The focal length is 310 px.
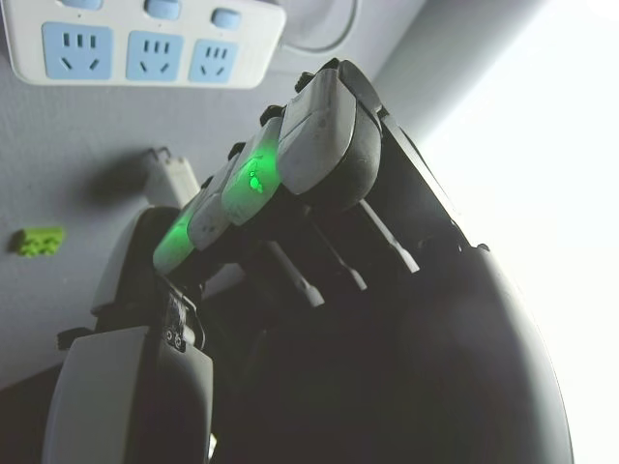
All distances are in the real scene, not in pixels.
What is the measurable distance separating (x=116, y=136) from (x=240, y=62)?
0.116m

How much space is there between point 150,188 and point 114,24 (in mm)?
161

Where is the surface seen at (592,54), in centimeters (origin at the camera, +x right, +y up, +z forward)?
(31.6, 22.3, 36.5)

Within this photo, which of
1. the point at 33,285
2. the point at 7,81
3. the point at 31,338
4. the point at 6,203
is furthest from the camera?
the point at 31,338

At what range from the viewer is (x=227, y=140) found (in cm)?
32.8

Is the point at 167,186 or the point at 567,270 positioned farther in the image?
the point at 567,270

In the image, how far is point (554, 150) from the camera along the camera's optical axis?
1.361 feet

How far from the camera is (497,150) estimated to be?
436 millimetres

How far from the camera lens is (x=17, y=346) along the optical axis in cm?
39.5

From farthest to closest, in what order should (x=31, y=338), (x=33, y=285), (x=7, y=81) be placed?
(x=31, y=338)
(x=33, y=285)
(x=7, y=81)

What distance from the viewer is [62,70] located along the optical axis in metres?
0.164

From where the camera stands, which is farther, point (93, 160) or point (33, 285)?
point (33, 285)

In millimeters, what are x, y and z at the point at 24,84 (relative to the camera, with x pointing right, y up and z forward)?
(-182, 94, 183)

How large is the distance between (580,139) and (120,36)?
49.9 centimetres

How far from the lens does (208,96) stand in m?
0.270

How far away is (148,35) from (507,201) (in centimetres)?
46.4

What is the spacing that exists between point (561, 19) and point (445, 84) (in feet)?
0.473

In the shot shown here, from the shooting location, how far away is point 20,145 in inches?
8.24

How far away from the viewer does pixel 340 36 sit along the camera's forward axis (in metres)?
0.309

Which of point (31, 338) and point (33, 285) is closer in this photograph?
point (33, 285)

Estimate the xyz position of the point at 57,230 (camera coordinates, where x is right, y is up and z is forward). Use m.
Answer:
(-0.248, 0.009, 0.285)

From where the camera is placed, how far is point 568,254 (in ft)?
1.489

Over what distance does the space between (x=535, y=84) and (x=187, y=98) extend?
1.351 feet
